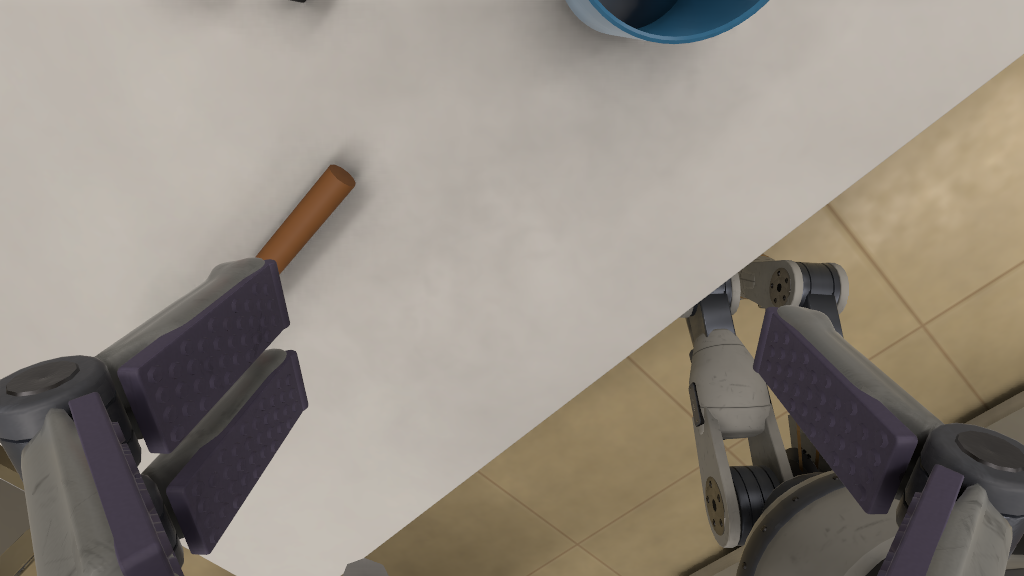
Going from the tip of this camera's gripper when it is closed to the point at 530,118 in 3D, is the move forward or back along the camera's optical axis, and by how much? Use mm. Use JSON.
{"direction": "forward", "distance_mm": 198}

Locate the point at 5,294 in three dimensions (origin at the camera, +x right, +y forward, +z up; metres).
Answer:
(-0.399, 0.399, -0.005)

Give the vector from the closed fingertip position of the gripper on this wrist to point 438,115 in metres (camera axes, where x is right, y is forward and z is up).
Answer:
(-0.051, 0.199, 0.125)

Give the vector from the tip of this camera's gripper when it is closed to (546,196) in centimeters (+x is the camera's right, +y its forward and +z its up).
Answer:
(2.1, 22.0, 7.6)

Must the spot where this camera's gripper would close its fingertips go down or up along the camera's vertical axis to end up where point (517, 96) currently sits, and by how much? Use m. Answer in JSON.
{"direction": "up", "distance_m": 0.135}

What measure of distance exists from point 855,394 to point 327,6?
334 mm

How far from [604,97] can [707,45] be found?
67 mm

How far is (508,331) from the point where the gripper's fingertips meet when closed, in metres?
0.27

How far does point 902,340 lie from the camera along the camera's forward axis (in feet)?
4.35

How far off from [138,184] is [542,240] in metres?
0.29

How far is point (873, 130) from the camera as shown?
12.87 inches

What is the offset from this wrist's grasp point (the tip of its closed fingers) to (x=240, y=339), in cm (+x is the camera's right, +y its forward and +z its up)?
(-6.2, -2.3, 0.1)

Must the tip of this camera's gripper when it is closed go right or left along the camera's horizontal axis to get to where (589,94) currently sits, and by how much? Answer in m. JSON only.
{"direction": "right", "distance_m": 0.046}

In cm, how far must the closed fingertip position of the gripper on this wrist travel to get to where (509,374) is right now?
29.1

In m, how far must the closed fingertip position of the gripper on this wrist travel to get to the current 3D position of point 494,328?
0.27

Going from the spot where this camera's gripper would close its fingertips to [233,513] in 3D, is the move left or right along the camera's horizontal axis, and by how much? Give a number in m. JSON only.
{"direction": "left", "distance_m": 0.062}

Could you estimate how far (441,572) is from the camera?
1780 millimetres

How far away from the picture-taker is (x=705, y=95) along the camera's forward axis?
32.1 centimetres

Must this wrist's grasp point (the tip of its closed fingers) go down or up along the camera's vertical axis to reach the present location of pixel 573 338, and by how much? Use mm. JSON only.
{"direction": "down", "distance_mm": 27}

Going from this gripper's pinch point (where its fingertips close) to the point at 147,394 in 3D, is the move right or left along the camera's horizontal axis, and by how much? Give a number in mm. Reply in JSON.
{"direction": "left", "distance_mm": 63}
